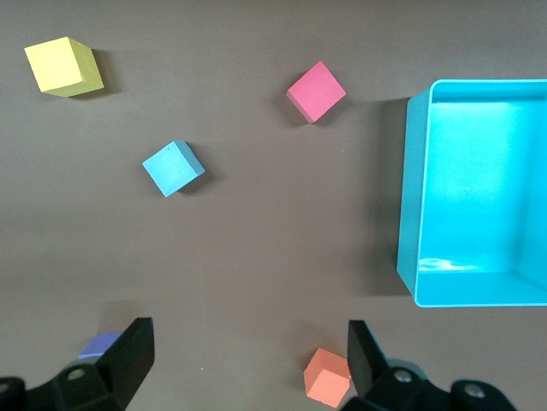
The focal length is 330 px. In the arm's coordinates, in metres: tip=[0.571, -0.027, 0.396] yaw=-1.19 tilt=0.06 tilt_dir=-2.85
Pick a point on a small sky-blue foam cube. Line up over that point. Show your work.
Small sky-blue foam cube: at (173, 166)
Going straight down, the gripper lands at: (268, 201)
Gap right in the picture ≈ -0.137 m
Gap up in the picture ≈ 0.064 m
Picture right, in the arm's axes = (cos(yaw), sin(yaw)) = (cos(-1.19), sin(-1.19)) = (0.372, -0.928)
Picture up, in the arm's axes = (-sin(yaw), cos(yaw)) = (0.928, 0.372)
Move = gap right × picture right + gap up × picture up = -0.137 × (0.372, -0.928) + 0.064 × (0.928, 0.372) = (0.008, 0.151) m
Target = tip + move = (0.571, -0.027) + (0.008, 0.151) = (0.579, 0.124) m
Distance to move = √(0.008² + 0.151²) = 0.151 m
Lined up to begin with (within 0.02 m)? 0.151 ≥ 0.02, so no
